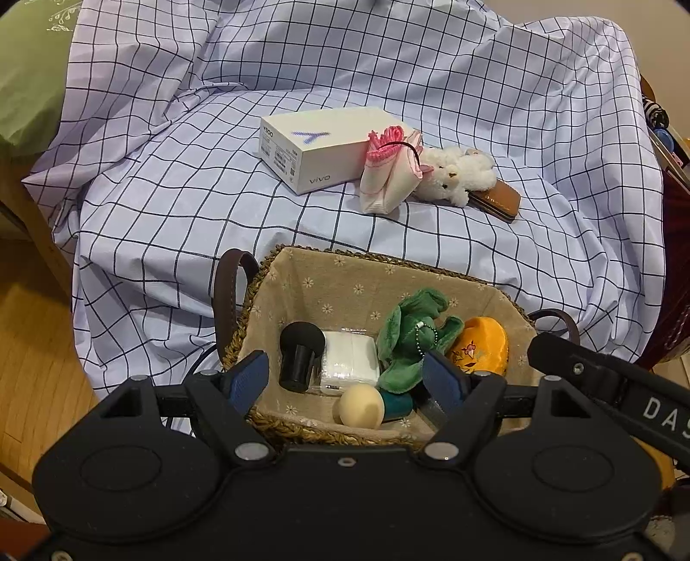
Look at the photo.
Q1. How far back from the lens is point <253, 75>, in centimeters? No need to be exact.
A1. I'd estimate 46 centimeters.

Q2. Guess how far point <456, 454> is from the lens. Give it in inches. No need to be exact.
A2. About 2 inches.

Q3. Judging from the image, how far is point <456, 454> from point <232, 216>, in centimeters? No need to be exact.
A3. roughly 28 centimeters

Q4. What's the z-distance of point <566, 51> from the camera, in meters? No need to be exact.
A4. Approximately 0.38 meters.

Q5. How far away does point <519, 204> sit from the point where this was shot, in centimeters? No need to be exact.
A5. Depth: 38 centimeters.

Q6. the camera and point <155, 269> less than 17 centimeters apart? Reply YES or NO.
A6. NO

